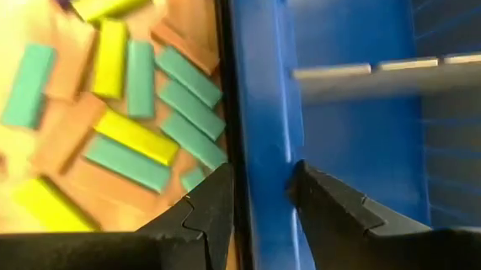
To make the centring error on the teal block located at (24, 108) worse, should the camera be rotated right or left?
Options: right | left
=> right
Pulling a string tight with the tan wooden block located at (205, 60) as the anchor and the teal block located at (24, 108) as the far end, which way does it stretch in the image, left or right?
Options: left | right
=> left
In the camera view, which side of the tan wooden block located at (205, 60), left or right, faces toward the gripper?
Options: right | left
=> right
